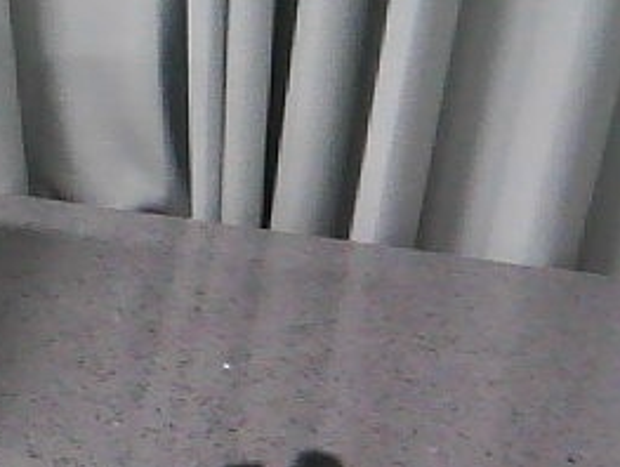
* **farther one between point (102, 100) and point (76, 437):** Point (102, 100).
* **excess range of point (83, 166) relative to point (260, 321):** 16 cm.
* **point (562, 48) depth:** 76 cm.
